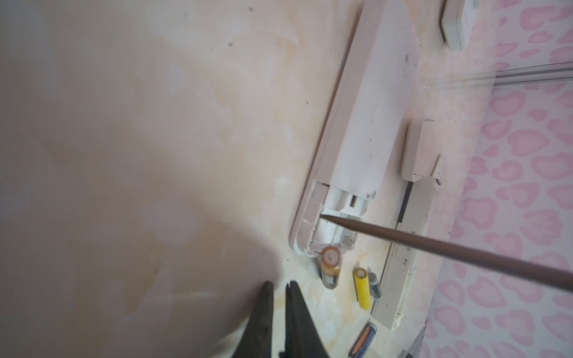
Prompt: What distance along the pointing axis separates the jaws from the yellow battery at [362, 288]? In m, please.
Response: ~0.047 meters

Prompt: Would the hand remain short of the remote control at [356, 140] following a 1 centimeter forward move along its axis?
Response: yes

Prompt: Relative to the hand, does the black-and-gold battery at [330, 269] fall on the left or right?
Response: right

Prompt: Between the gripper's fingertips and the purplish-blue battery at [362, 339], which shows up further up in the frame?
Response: the gripper's fingertips

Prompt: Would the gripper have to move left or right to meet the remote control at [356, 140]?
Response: right

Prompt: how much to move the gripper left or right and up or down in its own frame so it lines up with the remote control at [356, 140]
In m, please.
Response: 0.038 meters to the right, 0.061 meters up

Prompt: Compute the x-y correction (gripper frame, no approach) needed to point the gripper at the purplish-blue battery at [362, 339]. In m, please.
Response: 0.086 meters to the right, 0.138 meters down

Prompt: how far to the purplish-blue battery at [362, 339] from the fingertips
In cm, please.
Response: ~17.0 centimeters

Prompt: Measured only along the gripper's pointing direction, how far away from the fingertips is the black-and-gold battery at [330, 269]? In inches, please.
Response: ~0.6 inches

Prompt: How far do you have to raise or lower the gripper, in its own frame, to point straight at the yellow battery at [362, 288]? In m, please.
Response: 0.061 meters down

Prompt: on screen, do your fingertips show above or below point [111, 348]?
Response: above

